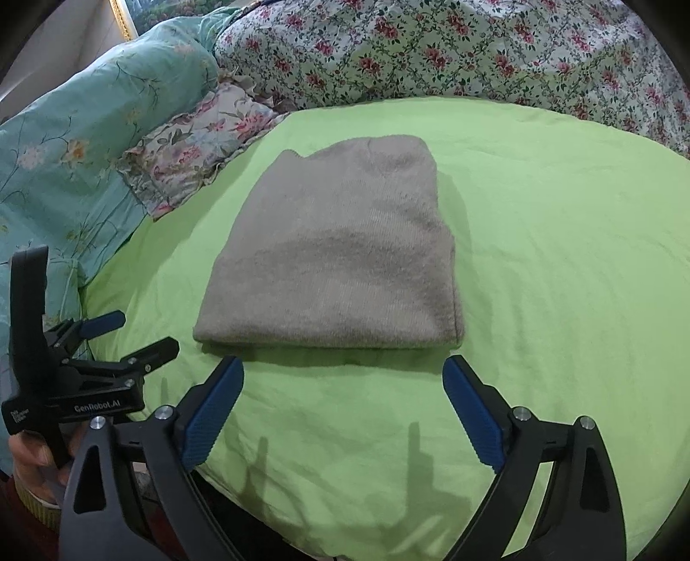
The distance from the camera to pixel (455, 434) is 145 mm.
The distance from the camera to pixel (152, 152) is 457 mm.
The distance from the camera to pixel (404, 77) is 430 mm.
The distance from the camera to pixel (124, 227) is 459 mm.
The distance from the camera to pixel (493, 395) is 74 mm.
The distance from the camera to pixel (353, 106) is 499 mm.
